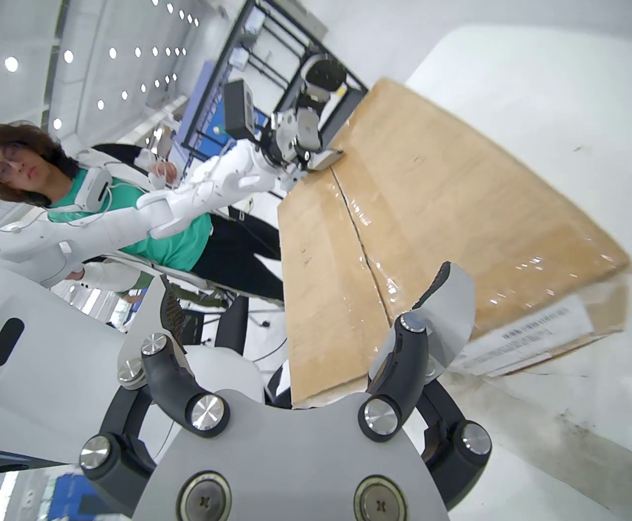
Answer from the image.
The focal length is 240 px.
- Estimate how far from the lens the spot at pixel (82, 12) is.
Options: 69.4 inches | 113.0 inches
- 113.0 inches
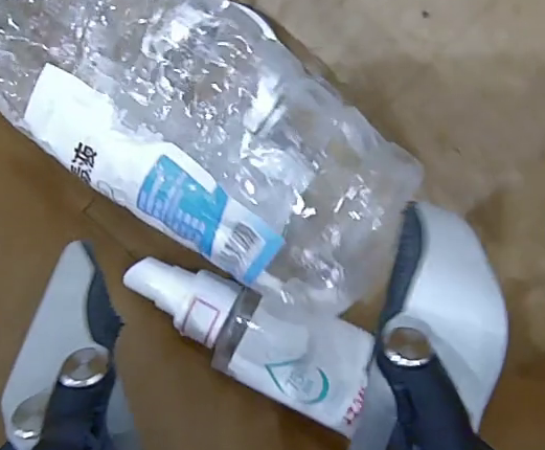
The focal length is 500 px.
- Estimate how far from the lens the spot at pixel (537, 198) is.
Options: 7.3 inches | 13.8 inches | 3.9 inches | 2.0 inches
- 7.3 inches
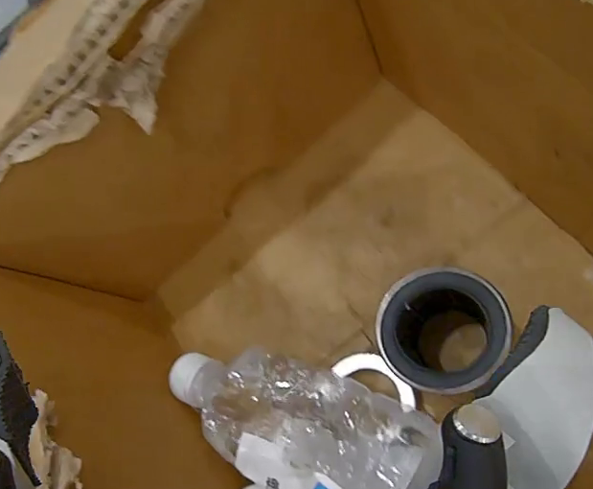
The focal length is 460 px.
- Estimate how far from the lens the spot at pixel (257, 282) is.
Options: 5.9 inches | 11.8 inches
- 11.8 inches
